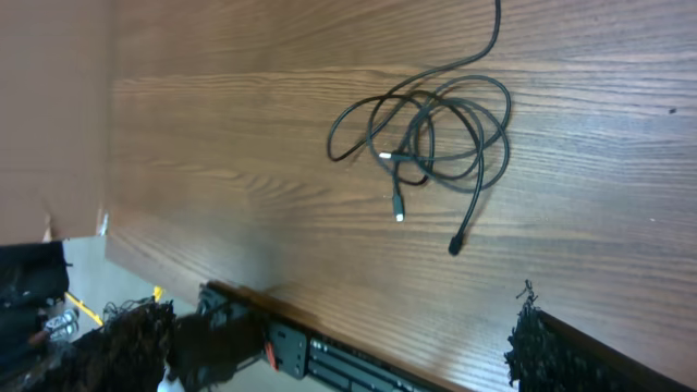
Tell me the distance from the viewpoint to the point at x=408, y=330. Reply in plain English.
Depth: 42.8 cm.

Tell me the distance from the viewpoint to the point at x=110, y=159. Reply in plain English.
Depth: 82.7 cm.

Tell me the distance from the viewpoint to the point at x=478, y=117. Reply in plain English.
Depth: 37.8 cm.

